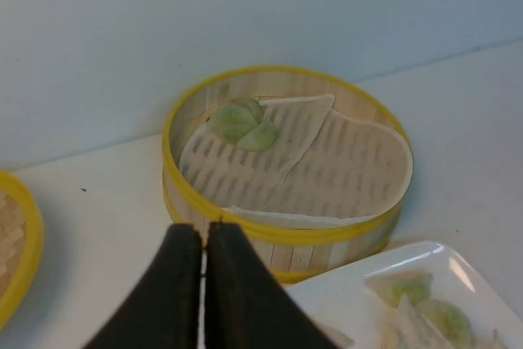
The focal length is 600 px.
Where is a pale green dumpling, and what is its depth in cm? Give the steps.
Location: (404, 284)
Edge pixels: (376, 293), (430, 287)
Size in pixels = sqrt((430 - 376)^2 + (293 - 287)^2) = 54 px
Physical size ≈ 5.2 cm
Depth = focal length * physical size / size in pixels = 600 * 5.2 / 54 = 57.8 cm
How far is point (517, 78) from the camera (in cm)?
85.6
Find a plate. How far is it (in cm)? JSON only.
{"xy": [333, 298], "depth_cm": 56.7}
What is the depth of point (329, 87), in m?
0.724
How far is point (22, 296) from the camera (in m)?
0.479
